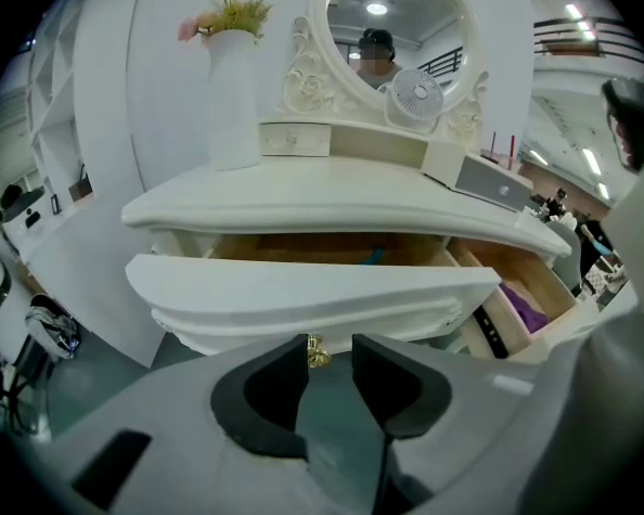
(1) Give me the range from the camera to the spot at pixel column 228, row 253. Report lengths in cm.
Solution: 20.2
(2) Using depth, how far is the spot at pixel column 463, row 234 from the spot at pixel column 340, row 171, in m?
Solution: 0.201
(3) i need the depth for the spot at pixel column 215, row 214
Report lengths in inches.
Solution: 5.4
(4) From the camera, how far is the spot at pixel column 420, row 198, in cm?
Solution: 17.2
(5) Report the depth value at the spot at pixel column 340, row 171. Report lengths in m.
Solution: 0.245
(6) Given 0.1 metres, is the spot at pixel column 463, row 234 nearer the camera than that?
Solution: No
